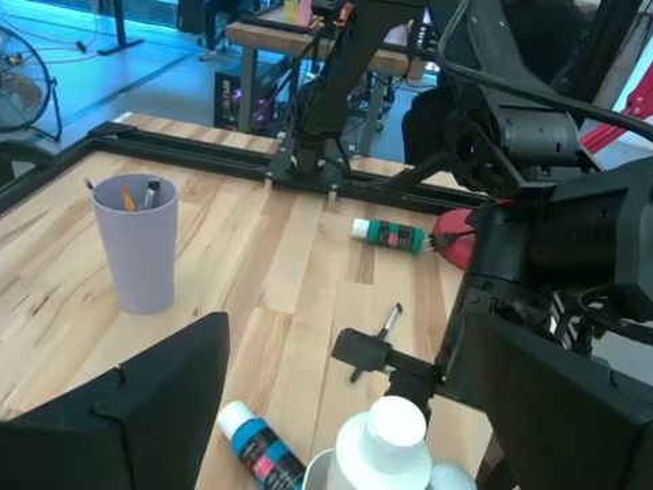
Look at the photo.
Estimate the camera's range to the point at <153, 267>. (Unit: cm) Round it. 43
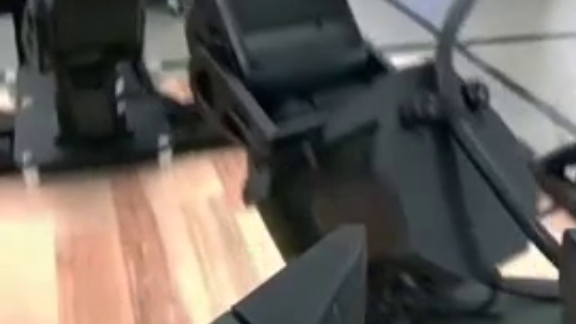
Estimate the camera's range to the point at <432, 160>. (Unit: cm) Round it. 25
